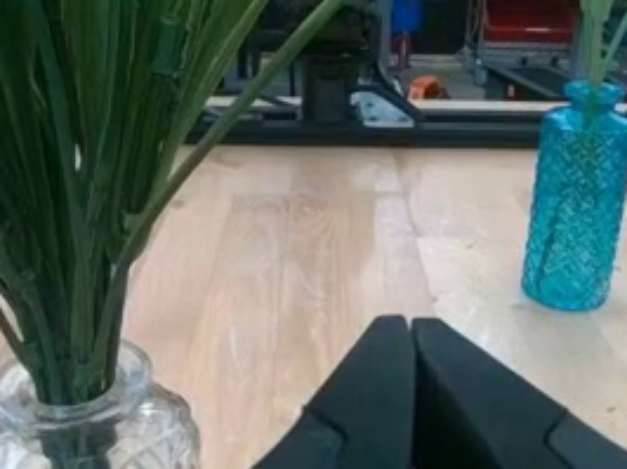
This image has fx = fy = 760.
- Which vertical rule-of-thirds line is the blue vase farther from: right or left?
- left
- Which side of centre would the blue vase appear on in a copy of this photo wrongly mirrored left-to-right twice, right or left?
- right
